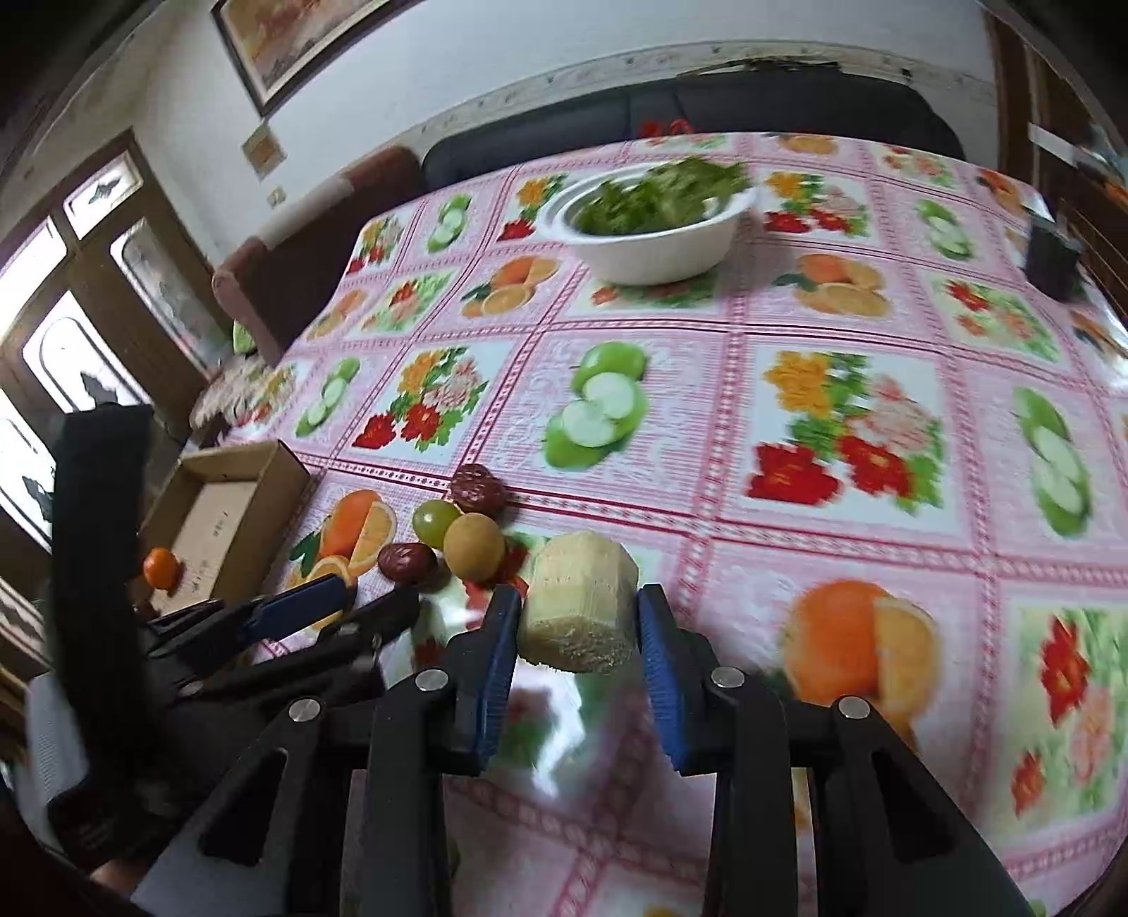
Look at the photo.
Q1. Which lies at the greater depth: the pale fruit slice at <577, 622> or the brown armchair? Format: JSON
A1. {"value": "brown armchair"}

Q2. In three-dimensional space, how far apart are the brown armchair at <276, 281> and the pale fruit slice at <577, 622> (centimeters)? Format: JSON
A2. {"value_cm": 145.8}

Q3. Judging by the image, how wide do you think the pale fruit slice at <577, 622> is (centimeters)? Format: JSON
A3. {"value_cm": 2.9}

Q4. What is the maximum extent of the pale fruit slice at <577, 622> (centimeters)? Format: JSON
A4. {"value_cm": 4.1}

